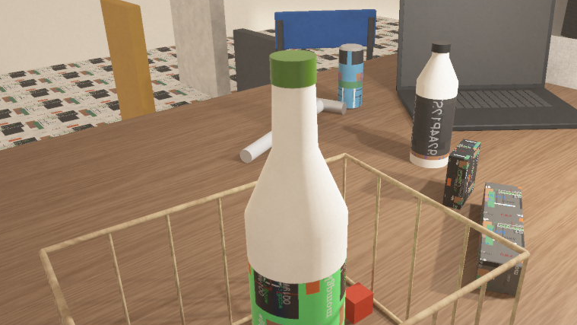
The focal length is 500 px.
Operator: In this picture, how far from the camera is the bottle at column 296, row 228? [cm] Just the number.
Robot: 33.6
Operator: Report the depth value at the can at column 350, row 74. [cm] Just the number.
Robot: 106.8
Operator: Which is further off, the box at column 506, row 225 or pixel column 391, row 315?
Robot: box at column 506, row 225
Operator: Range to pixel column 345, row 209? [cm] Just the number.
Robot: 36.2
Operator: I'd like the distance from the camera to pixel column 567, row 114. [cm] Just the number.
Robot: 101.7
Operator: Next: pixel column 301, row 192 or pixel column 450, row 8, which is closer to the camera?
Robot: pixel column 301, row 192
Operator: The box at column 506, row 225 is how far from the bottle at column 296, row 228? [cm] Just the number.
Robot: 37.6
